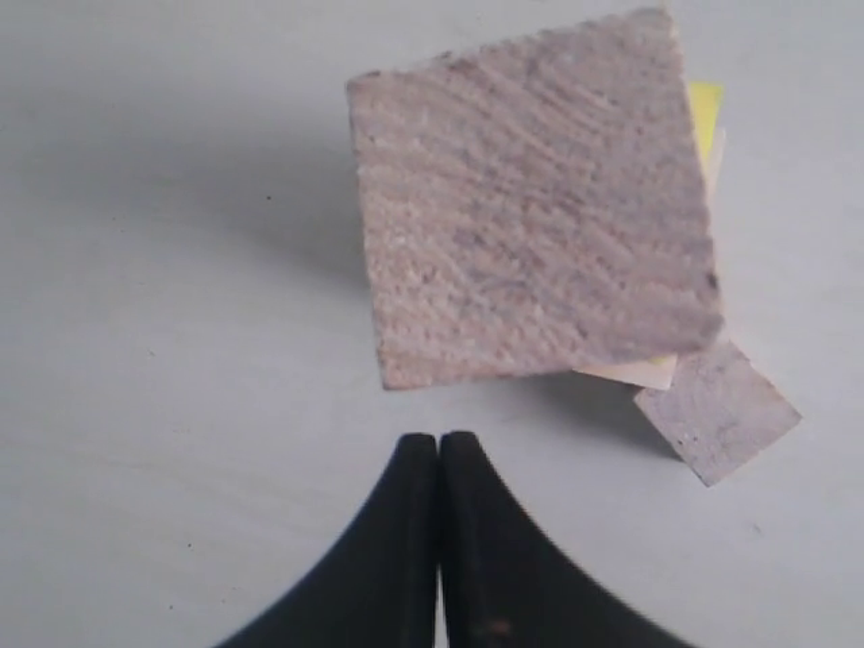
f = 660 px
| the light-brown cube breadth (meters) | 0.052 |
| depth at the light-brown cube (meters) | 0.103 |
